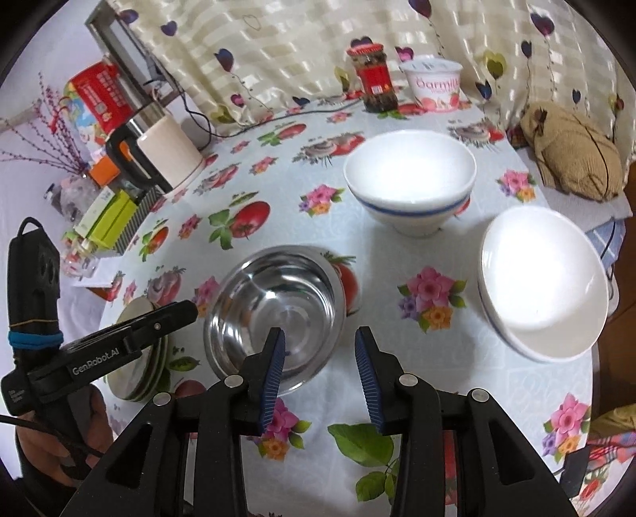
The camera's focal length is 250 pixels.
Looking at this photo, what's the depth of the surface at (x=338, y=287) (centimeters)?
17.4 cm
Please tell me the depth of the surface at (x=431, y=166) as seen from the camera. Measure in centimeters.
19.5 cm
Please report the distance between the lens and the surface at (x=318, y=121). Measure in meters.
0.431 m
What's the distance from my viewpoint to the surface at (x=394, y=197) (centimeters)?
21.0 cm
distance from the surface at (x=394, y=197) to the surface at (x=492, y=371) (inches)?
6.7 in
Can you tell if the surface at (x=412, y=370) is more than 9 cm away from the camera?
yes
